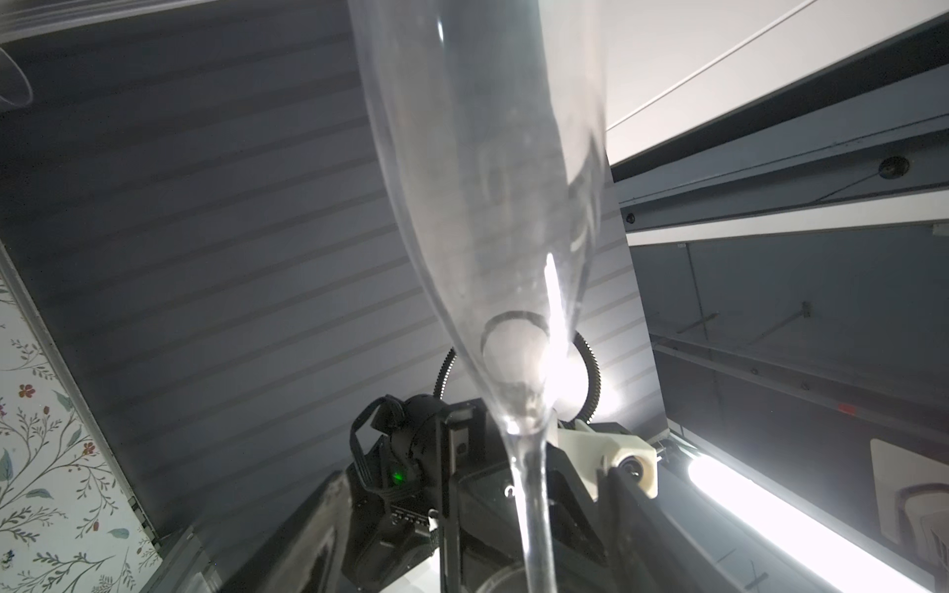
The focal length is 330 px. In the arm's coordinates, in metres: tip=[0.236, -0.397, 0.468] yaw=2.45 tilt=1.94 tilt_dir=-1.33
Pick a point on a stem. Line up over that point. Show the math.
Stem: at (525, 447)
Spot straight below the gripper: (472, 489)
Offset right in the picture ≈ -0.001 m
Offset up in the picture ≈ -0.008 m (measured in the arm's xy plane; from this camera angle, the point appears above the landing spot)
Picture right, in the arm's axes = (cos(yaw), sin(yaw)) = (cos(2.45), sin(2.45)) = (-0.770, 0.638)
Picture up, in the arm's axes = (-sin(yaw), cos(yaw)) = (-0.638, -0.770)
Move = offset right · picture right + offset up · picture up = -0.001 · (-0.770, 0.638) + (-0.008) · (-0.638, -0.770) = (0.006, 0.006) m
Goal = tip + move = (0.236, -0.397) + (0.006, 0.006) = (0.242, -0.391) m
Length of the move = √(0.006² + 0.006²) = 0.008 m
Lined up already (within 0.02 m)? 0.008 < 0.02, so yes
